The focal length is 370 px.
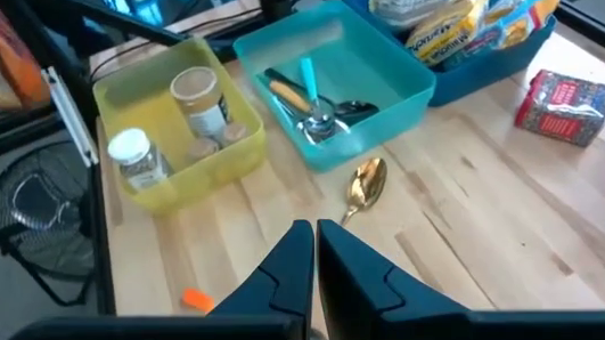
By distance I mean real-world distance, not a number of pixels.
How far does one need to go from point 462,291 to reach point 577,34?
17.33 inches

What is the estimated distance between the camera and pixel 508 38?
18.08 inches

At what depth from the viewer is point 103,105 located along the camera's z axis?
54.4cm

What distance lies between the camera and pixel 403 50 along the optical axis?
49.5cm

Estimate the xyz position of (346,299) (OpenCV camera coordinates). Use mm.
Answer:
(9, 26, 75)

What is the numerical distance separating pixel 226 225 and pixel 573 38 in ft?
1.840

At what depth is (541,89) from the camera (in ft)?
1.475

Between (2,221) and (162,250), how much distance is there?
922 millimetres

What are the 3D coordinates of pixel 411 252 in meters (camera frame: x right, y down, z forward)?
(0.116, 0.088, 0.402)

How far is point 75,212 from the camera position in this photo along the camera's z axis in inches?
42.97

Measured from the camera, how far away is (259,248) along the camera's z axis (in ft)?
1.404

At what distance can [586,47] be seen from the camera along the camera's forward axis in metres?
0.544

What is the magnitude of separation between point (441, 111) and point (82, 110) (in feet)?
1.763

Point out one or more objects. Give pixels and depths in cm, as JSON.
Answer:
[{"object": "translucent yellow plastic bin", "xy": [221, 155], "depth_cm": 43.8}]

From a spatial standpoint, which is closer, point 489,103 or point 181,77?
point 181,77

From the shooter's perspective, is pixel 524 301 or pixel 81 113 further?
pixel 81 113

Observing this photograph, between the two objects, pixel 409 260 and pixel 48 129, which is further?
pixel 48 129

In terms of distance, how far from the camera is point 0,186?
980mm
